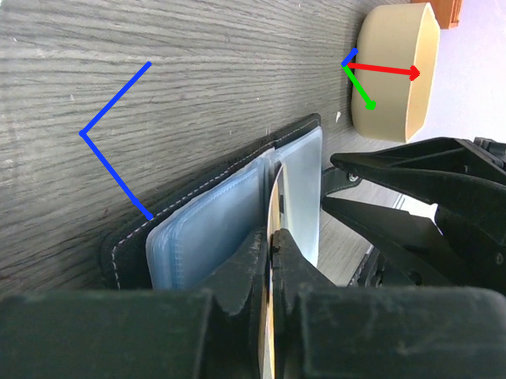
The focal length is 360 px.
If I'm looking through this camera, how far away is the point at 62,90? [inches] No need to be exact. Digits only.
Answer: 3
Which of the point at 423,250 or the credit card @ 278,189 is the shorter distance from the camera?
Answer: credit card @ 278,189
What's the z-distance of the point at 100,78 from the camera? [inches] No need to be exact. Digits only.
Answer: 3
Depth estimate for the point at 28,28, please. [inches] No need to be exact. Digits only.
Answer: 3
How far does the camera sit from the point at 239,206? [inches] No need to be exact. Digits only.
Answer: 5
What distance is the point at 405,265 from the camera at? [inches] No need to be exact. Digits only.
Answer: 8
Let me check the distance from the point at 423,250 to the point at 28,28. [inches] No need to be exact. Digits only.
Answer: 8
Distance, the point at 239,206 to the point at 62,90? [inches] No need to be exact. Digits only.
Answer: 3
